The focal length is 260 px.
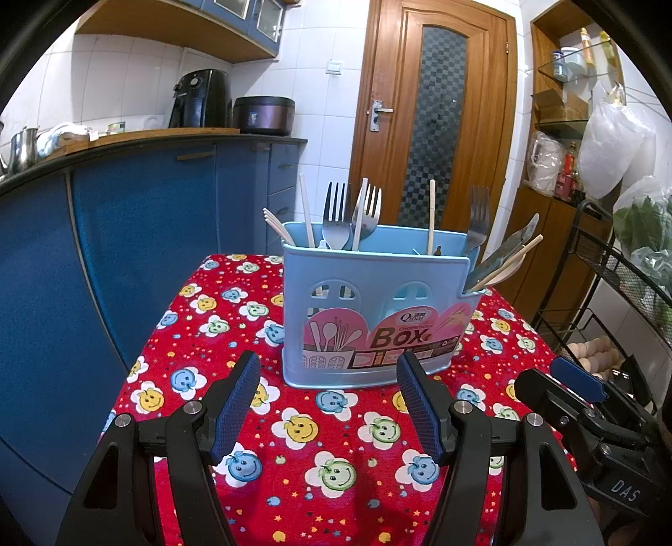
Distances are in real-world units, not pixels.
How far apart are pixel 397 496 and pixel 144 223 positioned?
0.640 metres

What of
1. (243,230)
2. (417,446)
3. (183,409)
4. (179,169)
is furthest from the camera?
(243,230)

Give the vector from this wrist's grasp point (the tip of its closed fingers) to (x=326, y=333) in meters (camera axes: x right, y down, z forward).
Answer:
(-0.003, 0.001, 0.071)

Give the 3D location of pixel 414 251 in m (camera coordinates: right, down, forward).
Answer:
(0.083, -0.036, 0.246)

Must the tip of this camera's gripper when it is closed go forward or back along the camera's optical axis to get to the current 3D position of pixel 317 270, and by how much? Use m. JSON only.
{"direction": "forward", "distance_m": 0.043}

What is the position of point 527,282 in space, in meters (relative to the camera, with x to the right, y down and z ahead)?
(0.858, -0.021, 0.893)

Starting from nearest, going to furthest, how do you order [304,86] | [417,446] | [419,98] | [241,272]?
[417,446] → [241,272] → [419,98] → [304,86]

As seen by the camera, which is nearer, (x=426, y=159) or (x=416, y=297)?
(x=416, y=297)

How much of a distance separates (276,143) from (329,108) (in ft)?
1.468

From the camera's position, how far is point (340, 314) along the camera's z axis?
19.2 cm

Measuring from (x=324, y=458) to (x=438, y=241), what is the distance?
0.754 feet

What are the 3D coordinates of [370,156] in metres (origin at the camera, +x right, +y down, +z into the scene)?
(0.213, -0.698, 1.249)

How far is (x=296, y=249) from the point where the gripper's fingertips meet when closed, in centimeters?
7.2

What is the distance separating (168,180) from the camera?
19.48 inches

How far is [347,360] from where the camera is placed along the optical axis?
22.2 centimetres

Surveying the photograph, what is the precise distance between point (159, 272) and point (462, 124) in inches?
58.66

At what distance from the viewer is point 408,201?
133.8 cm

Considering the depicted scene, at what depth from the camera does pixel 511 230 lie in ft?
3.566

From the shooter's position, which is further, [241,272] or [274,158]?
[274,158]

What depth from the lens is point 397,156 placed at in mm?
1222

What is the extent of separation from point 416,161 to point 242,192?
91.9 centimetres

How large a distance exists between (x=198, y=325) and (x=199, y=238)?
495mm

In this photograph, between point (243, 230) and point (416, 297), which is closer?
point (416, 297)

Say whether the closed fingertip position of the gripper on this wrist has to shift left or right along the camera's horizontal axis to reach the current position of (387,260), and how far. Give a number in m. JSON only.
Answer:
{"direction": "right", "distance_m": 0.039}

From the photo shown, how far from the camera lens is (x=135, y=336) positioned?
1.603ft

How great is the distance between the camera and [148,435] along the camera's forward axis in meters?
0.058

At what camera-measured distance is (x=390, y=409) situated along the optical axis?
0.221 m
